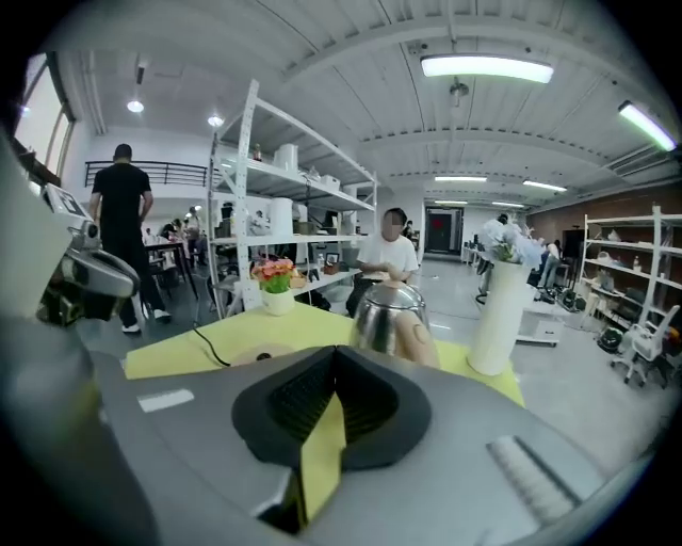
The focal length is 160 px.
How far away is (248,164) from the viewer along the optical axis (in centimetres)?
71.3

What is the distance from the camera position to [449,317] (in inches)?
76.27

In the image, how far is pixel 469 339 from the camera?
1.415 m

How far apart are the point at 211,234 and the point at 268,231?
0.503 m

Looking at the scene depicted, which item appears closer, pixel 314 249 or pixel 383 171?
pixel 314 249

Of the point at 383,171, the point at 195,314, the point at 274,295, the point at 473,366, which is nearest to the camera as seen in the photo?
the point at 473,366

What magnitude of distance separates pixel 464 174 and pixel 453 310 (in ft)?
12.528

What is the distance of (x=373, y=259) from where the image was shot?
1544 millimetres

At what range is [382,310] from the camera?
0.739ft

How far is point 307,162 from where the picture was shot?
5.325 ft

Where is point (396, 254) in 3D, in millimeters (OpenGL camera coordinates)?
(551, 129, -1459)

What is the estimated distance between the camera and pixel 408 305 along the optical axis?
221 mm

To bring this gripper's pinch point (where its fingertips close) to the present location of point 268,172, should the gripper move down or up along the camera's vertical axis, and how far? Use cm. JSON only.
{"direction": "up", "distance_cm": 61.5}

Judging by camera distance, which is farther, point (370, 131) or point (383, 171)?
point (383, 171)

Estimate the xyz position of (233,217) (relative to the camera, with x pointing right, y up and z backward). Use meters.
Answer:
(-0.653, 0.320, -0.886)

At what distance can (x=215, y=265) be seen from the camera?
111.9 centimetres

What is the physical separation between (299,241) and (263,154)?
1088 millimetres

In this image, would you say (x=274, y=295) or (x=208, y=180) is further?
(x=208, y=180)

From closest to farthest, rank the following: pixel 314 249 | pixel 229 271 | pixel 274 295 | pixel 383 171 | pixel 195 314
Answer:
pixel 274 295 < pixel 195 314 < pixel 229 271 < pixel 314 249 < pixel 383 171

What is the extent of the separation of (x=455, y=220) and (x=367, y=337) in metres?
6.198

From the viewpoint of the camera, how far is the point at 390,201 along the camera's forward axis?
5268mm

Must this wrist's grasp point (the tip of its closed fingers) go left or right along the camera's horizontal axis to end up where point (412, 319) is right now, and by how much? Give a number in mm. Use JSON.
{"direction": "right", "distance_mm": 101}

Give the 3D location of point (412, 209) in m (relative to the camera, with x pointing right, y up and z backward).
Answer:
(2.494, 1.953, -4.933)

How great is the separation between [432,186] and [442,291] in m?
3.669

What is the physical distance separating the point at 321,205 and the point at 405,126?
2.030m

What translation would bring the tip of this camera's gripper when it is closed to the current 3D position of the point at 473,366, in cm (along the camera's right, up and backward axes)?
(30.7, -16.5, -15.6)

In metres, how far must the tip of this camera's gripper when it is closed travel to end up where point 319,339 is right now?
0.334
